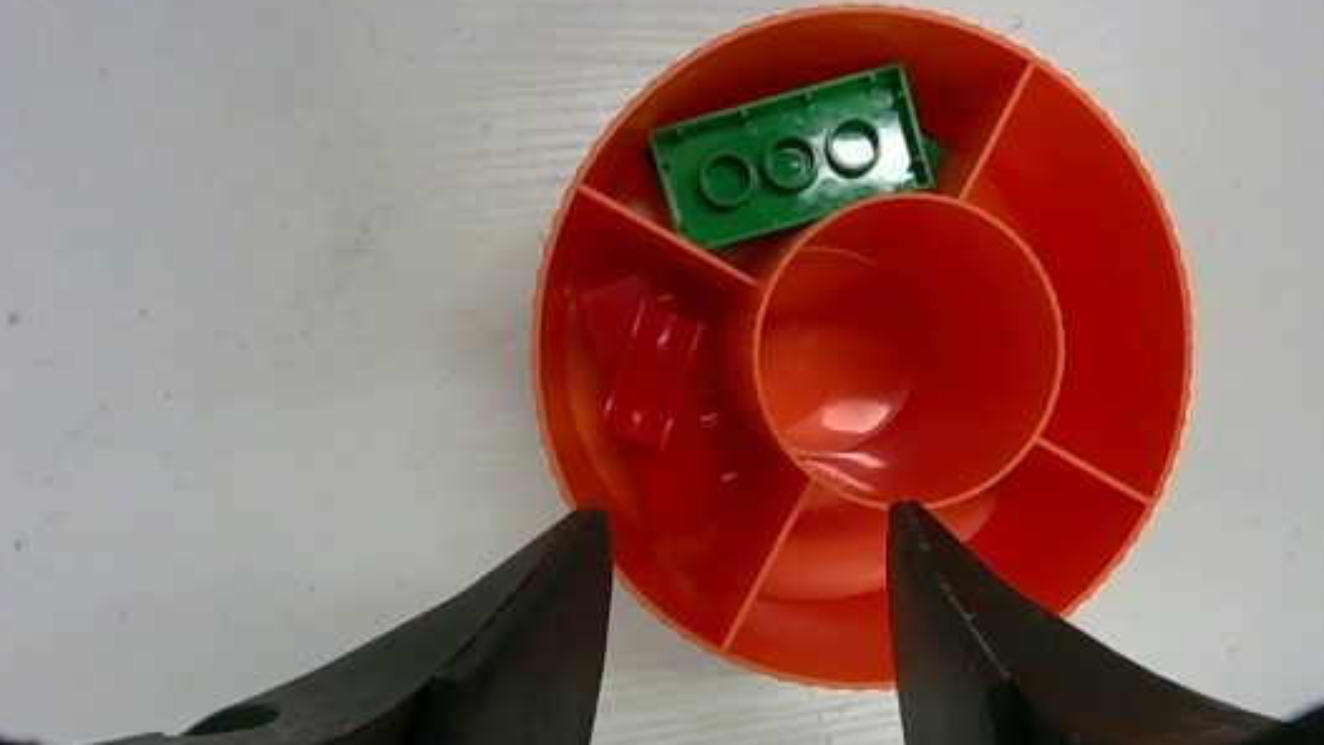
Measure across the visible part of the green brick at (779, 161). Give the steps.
Actual span ≈ 6.3 cm
Opposite edges: (666, 194), (918, 123)
Apparent span = √((918 − 666)² + (194 − 123)²) = 262 px
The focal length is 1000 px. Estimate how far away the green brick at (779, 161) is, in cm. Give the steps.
Distance from the camera = focal length × actual span ÷ apparent span = 1000 × 6.3 ÷ 262 = 24.0 cm
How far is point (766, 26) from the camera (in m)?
0.207
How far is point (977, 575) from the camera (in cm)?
11.1
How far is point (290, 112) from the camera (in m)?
0.281
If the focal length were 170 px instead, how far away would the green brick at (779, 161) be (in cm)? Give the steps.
Distance from the camera = focal length × actual span ÷ apparent span = 170 × 6.3 ÷ 262 = 4.1 cm
